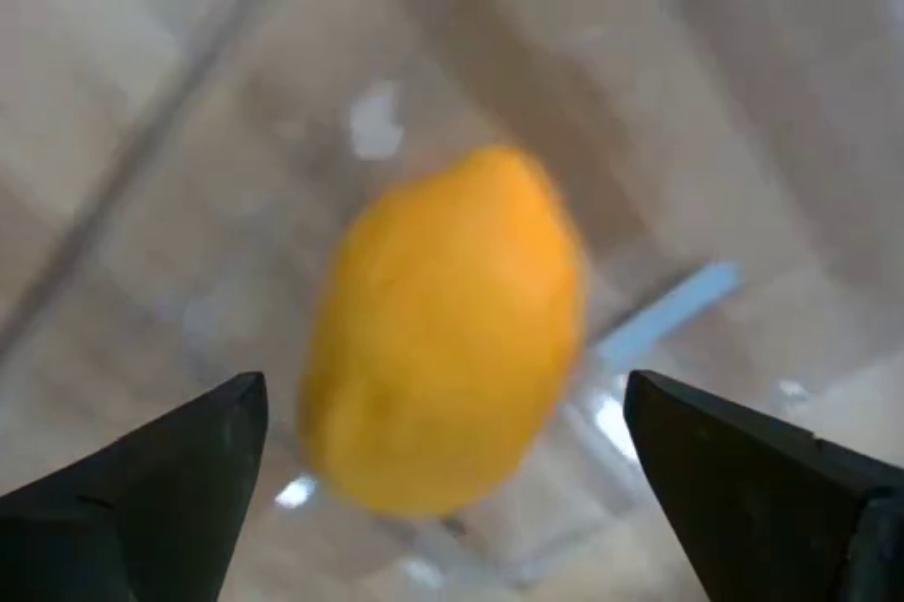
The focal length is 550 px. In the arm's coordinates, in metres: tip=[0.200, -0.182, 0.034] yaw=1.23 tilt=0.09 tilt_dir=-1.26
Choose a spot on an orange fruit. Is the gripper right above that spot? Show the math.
Orange fruit: at (442, 326)
Spot straight below the gripper: (457, 396)
Error right in the image ≈ -0.004 m
Error up in the image ≈ 0.019 m
Image right, in the arm's axes = (cos(yaw), sin(yaw)) = (cos(1.23), sin(1.23)) = (0.334, 0.942)
Image up, in the arm's axes = (-sin(yaw), cos(yaw)) = (-0.942, 0.334)
Move = error right * image right + error up * image up = -0.004 * (0.334, 0.942) + 0.019 * (-0.942, 0.334) = (-0.019, 0.003) m
New position = tip + move = (0.200, -0.182) + (-0.019, 0.003) = (0.181, -0.179) m
Length of the move = sqrt((-0.019)^2 + 0.003^2) = 0.019 m
Lined up (within 0.02 m)? 0.019 < 0.02, so yes
